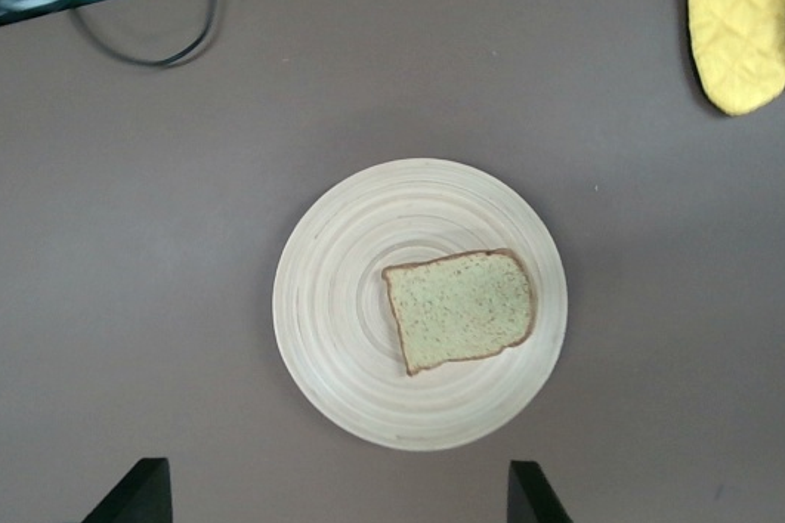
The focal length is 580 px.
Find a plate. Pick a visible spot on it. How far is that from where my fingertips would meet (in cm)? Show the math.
Where the fingertips would meet: at (339, 494), depth: about 16.4 cm
Plate: at (411, 209), depth: about 59.8 cm
Forward = object depth - fingertip depth = 59.8 - 16.4 = 43.4 cm
Right of the fingertips: about 4.8 cm
Down from the fingertips: about -13.4 cm
Total distance = sqrt(forward^2 + right^2 + down^2) = sqrt(43.4^2 + 4.8^2 + (-13.4)^2) = 45.7 cm
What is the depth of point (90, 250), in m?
0.618
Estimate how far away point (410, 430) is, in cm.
61.6
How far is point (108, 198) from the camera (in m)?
0.613
